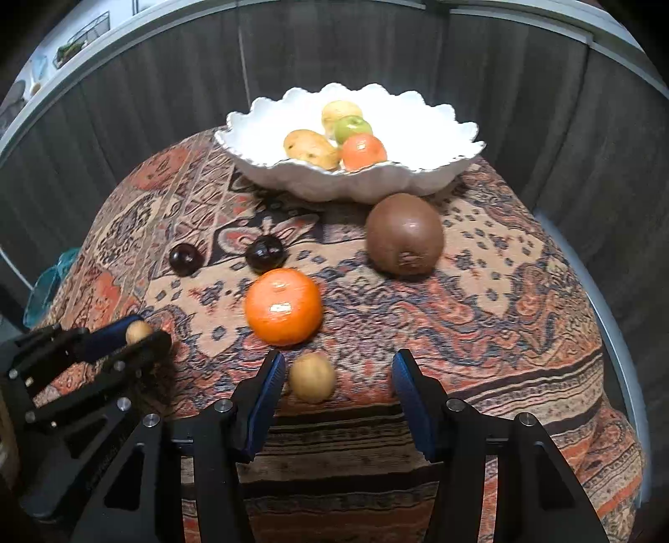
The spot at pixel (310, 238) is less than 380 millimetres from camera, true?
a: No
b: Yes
b
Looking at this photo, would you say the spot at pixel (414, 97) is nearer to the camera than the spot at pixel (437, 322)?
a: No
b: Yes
a
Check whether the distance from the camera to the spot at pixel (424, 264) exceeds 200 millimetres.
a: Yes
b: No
b
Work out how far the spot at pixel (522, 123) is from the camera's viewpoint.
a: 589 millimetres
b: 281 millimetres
b
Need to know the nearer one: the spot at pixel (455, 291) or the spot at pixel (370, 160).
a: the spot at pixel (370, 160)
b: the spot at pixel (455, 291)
b
